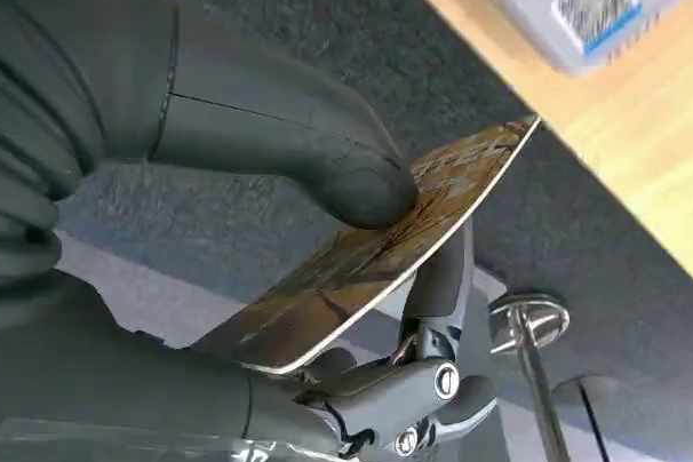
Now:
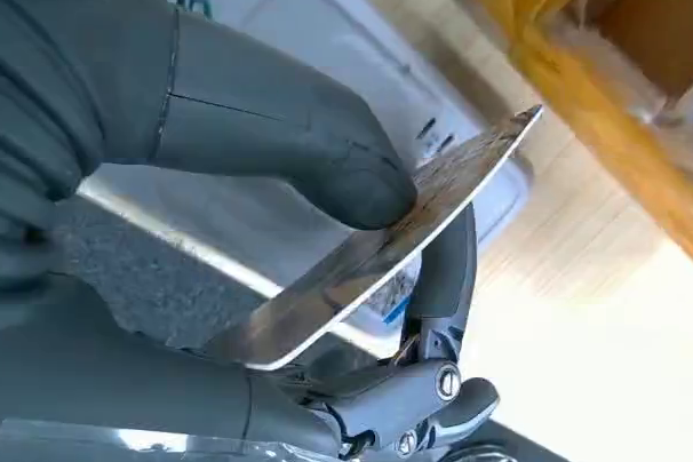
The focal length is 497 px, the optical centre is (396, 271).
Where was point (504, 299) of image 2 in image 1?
[678, 82]
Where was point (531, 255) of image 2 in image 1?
out of view
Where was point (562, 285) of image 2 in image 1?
out of view
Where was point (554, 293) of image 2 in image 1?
out of view
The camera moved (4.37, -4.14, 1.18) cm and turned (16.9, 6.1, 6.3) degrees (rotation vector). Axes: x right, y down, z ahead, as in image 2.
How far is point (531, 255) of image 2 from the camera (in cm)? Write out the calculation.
Match in image 1: out of view, so can't triangulate
Depth by eye ≈ 22.9 cm
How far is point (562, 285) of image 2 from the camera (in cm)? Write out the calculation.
Match in image 1: out of view, so can't triangulate
Depth by eye ≈ 24.2 cm
